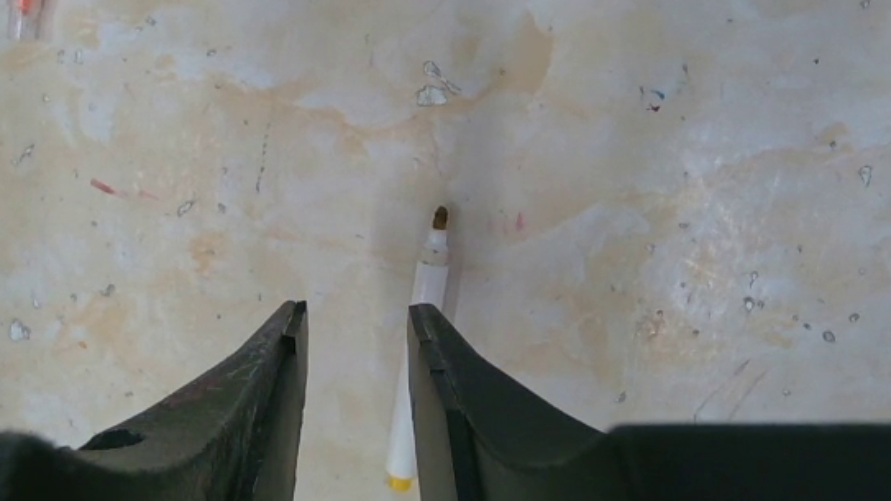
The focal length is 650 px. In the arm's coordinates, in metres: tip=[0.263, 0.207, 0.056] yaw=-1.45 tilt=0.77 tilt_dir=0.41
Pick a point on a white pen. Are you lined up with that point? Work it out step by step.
White pen: pixel (432, 271)
Going straight down, the gripper lands at: (400, 277)
Error right in the picture ≈ 0.010 m
Error up in the picture ≈ 0.003 m
Picture right, in the arm's axes = (cos(yaw), sin(yaw)) = (cos(-1.45), sin(-1.45)) = (0.121, -0.993)
Picture up, in the arm's axes = (-sin(yaw), cos(yaw)) = (0.993, 0.121)
Move = error right × picture right + error up × picture up = 0.010 × (0.121, -0.993) + 0.003 × (0.993, 0.121) = (0.004, -0.010) m
Goal = tip + move = (0.263, 0.207) + (0.004, -0.010) = (0.267, 0.197) m
Length of the move = √(0.004² + (-0.010)²) = 0.011 m
Lined up (within 0.02 m)? 0.011 < 0.02, so yes
